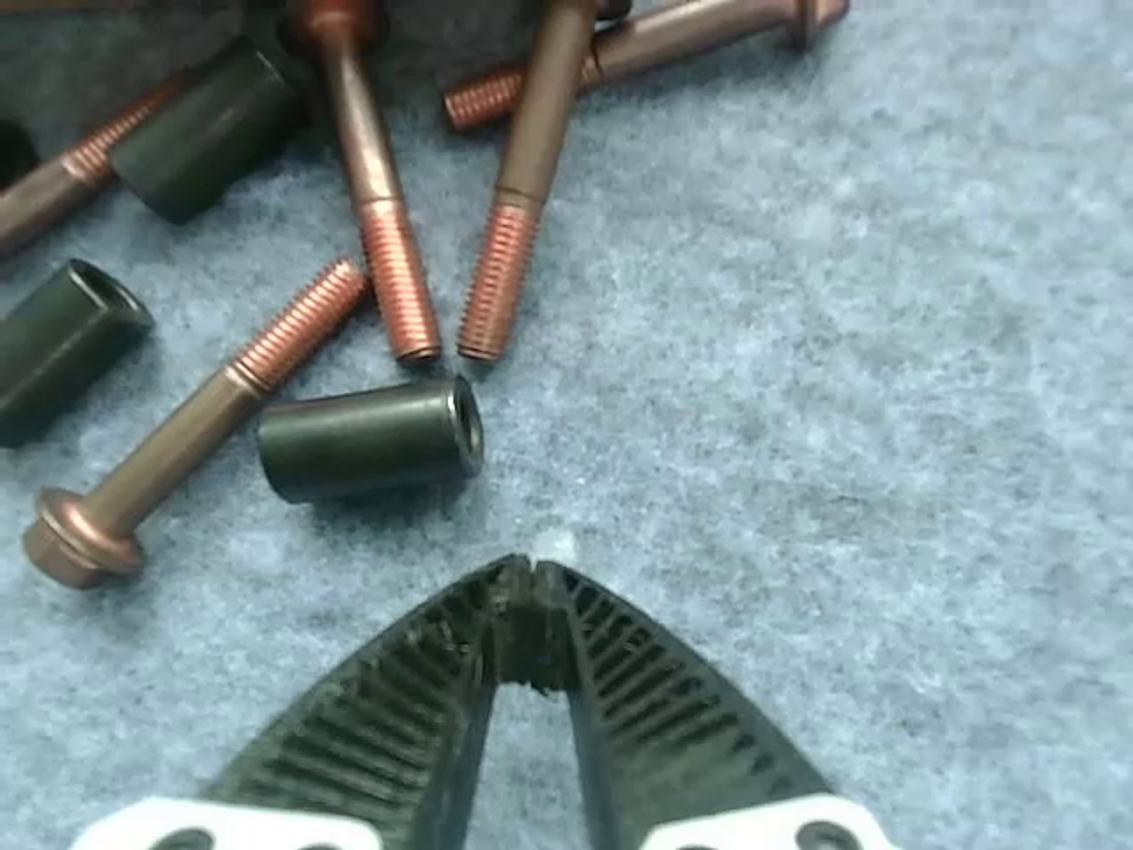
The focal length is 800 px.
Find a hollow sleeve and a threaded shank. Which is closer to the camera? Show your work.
Hollow sleeve: pixel (369, 441), depth ≈ 13.1 cm
Threaded shank: pixel (89, 160), depth ≈ 15.4 cm
Compare the depths: 13.1 < 15.4
Answer: hollow sleeve
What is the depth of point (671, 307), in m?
0.144
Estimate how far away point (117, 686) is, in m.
0.146
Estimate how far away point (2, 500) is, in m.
0.153
